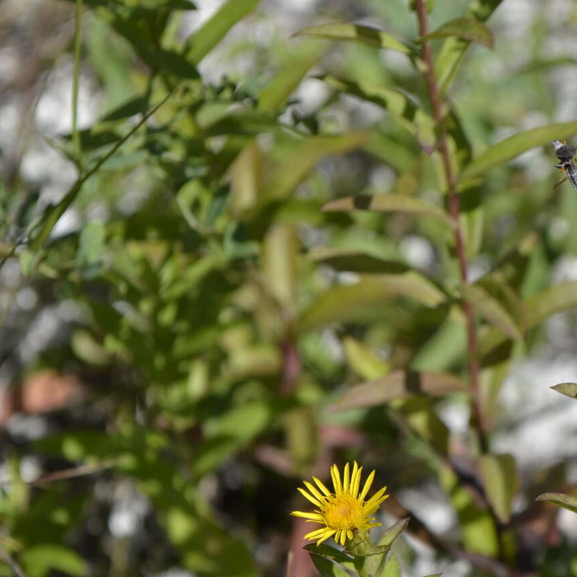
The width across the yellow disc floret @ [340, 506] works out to 2.6 cm.
